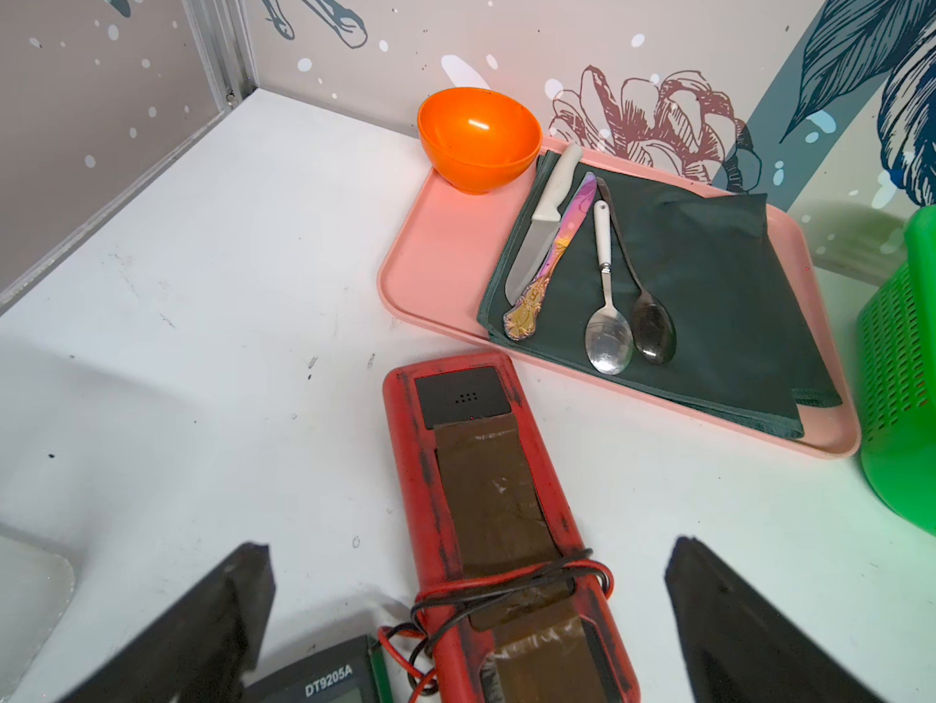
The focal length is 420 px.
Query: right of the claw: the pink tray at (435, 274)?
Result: No
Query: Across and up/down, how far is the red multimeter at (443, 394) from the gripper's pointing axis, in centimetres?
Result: The gripper should go 1.7 centimetres left and 6.2 centimetres down.
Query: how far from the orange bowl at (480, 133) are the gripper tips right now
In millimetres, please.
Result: About 382 millimetres from the orange bowl at (480, 133).
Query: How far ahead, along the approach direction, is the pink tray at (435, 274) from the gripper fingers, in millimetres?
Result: 264 millimetres forward.
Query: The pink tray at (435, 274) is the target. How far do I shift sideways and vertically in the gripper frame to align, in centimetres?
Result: The sideways and vertical offset from the gripper's axis to the pink tray at (435, 274) is 3.0 centimetres left and 3.8 centimetres down.
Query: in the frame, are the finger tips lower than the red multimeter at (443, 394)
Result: Yes.
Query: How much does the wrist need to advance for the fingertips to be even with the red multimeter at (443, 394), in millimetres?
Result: Something like 143 millimetres.
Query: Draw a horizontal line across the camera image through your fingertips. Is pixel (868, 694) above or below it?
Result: In the camera image, pixel (868, 694) is below the fingertips.
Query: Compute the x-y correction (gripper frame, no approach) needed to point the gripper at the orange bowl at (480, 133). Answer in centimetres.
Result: The sideways and vertical offset from the gripper's axis to the orange bowl at (480, 133) is 0.9 centimetres right and 5.5 centimetres up.
